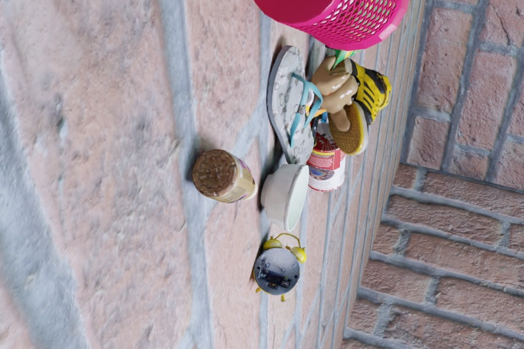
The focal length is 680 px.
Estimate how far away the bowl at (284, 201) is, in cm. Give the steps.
Opposite edges: (302, 165), (286, 231)
Physical size across the line of sight ≈ 11.7 cm
Size in the image = √((302 − 286)² + (231 − 165)²) = 68 px
Depth = focal length × physical size ÷ size in the image = 680 × 11.7 ÷ 68 = 117.0 cm
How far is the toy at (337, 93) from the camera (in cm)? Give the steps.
Opposite edges: (349, 60), (336, 128)
Physical size across the line of sight ≈ 13.0 cm
Size in the image = √((349 − 336)² + (128 − 60)²) = 69 px
Depth = focal length × physical size ÷ size in the image = 680 × 13.0 ÷ 69 = 128.1 cm
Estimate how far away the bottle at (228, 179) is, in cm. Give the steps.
Opposite edges: (192, 178), (254, 178)
Physical size across the line of sight ≈ 8.0 cm
Size in the image = 254 − 192 = 62 px
Depth = focal length × physical size ÷ size in the image = 680 × 8.0 ÷ 62 = 87.7 cm
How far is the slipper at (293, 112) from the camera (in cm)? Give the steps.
Opposite edges: (293, 46), (293, 164)
Physical size across the line of sight ≈ 19.4 cm
Size in the image = 164 − 46 = 118 px
Depth = focal length × physical size ÷ size in the image = 680 × 19.4 ÷ 118 = 111.8 cm
